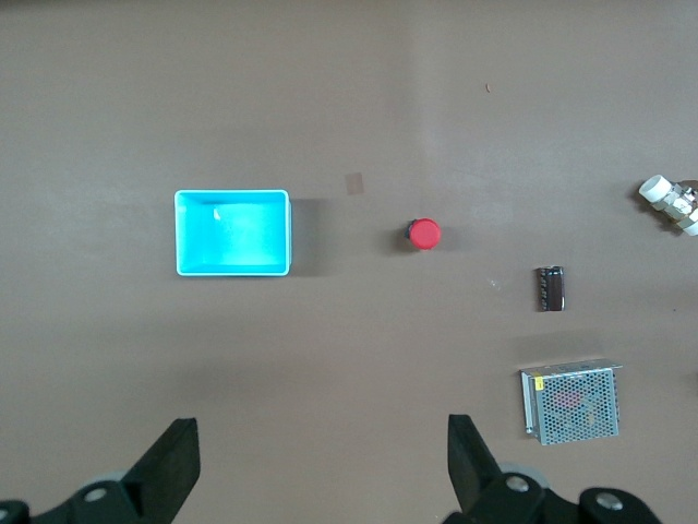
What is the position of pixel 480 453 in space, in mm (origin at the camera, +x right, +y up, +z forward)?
(37, -54, 121)

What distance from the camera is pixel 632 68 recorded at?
0.589m

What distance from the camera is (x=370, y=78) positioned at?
0.591 metres

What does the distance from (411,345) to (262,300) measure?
22.6 centimetres

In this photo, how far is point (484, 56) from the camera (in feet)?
1.932

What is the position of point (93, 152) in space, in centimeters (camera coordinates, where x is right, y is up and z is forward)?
(-37.0, 16.3, 59.8)

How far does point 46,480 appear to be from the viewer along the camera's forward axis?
62.8 centimetres

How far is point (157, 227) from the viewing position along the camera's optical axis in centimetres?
60.5

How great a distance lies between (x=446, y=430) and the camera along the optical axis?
0.623 m

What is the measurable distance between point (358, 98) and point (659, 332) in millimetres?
553

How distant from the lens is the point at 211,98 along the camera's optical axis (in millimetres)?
593

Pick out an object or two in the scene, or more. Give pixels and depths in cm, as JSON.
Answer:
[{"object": "cyan tray", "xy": [231, 272], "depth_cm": 55.7}, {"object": "red button", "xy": [424, 231], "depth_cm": 52.7}]

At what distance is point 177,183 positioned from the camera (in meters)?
0.601

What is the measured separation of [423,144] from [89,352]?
1.872ft

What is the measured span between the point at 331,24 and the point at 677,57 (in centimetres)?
48.7
